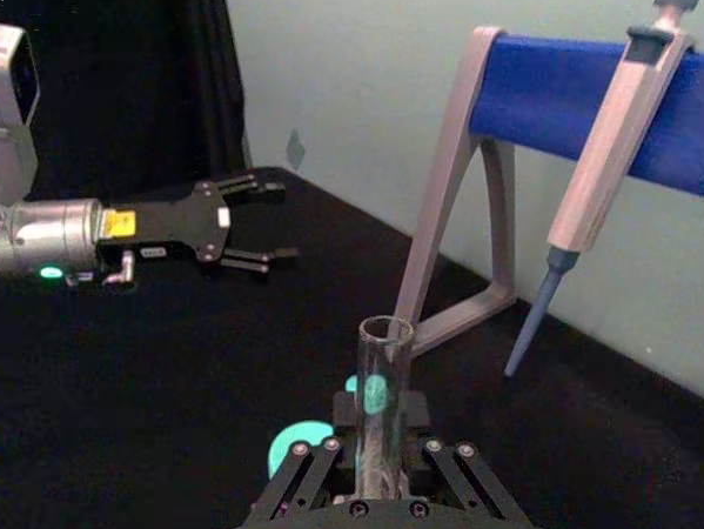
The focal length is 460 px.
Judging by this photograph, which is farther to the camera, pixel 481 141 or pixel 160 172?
pixel 160 172

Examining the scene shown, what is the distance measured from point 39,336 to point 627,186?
0.559m

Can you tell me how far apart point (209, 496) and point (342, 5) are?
57.8cm

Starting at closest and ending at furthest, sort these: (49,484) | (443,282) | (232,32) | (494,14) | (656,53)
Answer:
1. (656,53)
2. (49,484)
3. (494,14)
4. (443,282)
5. (232,32)

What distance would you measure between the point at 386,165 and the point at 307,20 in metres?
0.249

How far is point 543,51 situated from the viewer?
0.954 feet

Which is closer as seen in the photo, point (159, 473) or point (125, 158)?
point (159, 473)

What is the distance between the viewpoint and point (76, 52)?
2.558ft

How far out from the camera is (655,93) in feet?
0.741

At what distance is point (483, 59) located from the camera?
1.052 feet

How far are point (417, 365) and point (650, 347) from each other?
0.209 meters

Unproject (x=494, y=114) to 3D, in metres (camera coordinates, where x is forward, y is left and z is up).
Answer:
(0.322, -0.100, 0.106)

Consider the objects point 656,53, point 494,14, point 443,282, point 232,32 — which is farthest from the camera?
point 232,32

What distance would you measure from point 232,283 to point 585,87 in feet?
1.323

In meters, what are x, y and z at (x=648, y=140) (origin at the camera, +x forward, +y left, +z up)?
(0.246, -0.161, 0.067)

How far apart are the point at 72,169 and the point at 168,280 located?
0.468m

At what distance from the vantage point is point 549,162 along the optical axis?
16.97 inches

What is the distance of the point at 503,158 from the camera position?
15.16 inches

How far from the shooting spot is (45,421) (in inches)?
14.33

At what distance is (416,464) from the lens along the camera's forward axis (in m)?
0.136

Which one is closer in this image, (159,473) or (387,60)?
(159,473)

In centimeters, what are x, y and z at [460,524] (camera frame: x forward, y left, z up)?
(9.8, -2.3, -5.5)

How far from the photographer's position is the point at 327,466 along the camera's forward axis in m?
0.129
